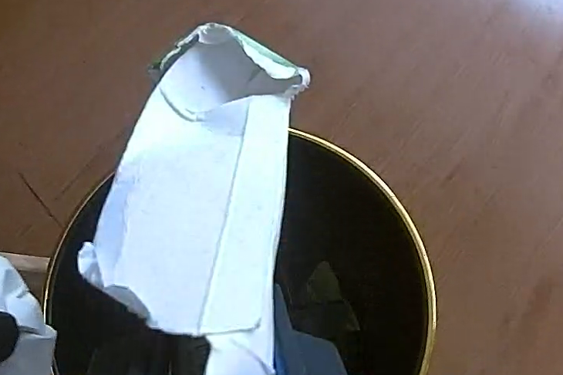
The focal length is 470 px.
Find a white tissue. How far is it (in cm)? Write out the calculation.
Pixel: (185, 241)
Edge pixels: (101, 214), (277, 235)
Size in the image = √((277 - 101)² + (235 - 214)²) = 177 px
True size ≈ 4.0 cm
Depth = focal length · true size / size in the image = 470 · 4.0 / 177 = 10.6 cm
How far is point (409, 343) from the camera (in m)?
0.27
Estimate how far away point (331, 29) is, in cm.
63.3
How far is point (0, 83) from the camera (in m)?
0.72
